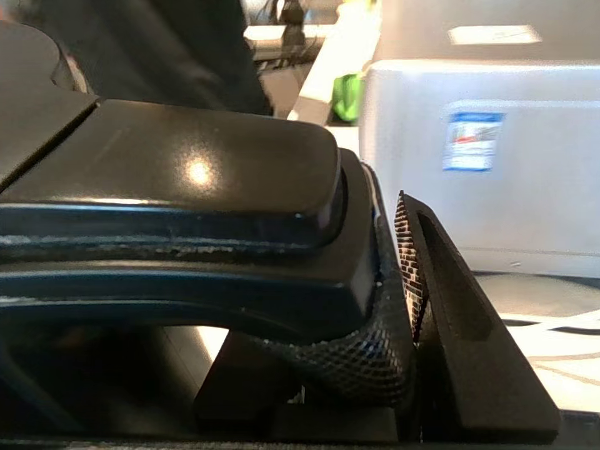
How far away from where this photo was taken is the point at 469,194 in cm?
41.6

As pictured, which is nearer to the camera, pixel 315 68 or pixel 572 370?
pixel 572 370

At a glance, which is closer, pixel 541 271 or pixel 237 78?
pixel 541 271

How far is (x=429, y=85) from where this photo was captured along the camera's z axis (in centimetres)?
35.8

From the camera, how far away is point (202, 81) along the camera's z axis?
76.0cm

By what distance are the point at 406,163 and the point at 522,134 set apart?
0.11 m

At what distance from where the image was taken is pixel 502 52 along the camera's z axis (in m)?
0.37

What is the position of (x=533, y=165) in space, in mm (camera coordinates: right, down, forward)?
(231, -59, 385)

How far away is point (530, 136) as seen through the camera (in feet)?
1.21

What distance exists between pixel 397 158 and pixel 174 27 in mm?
526

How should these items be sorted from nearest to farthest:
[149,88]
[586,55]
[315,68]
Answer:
1. [586,55]
2. [149,88]
3. [315,68]

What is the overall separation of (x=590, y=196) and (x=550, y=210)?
3.8cm

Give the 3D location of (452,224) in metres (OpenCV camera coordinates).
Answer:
(0.170, 0.000, 0.442)

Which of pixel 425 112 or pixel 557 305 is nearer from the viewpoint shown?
pixel 425 112

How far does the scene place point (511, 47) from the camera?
383 millimetres

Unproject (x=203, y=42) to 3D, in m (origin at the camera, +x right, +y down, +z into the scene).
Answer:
(-0.176, -0.334, 0.749)

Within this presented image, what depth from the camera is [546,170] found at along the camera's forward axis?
15.18 inches

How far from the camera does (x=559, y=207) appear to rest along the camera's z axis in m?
0.41

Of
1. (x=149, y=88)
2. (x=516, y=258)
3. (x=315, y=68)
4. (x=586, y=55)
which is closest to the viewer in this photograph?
(x=586, y=55)

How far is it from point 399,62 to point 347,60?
0.98 meters

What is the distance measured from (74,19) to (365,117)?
1.757 ft

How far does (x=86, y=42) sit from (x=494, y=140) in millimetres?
645

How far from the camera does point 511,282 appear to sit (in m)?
0.50
